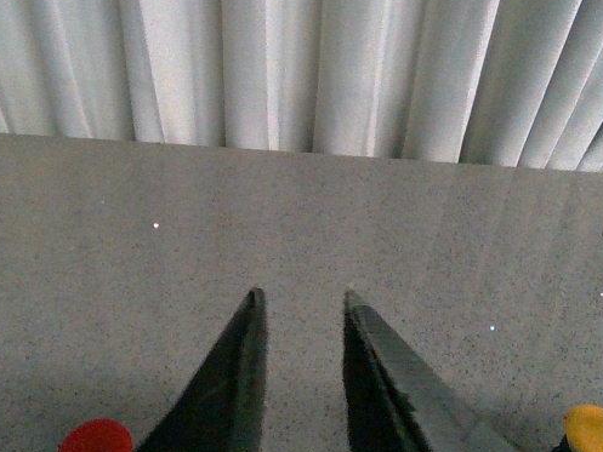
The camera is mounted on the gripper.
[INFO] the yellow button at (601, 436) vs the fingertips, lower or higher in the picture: Lower.
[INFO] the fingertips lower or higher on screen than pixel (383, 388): Higher.
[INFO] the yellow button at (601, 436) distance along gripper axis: 81mm.
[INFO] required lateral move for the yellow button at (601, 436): Right.
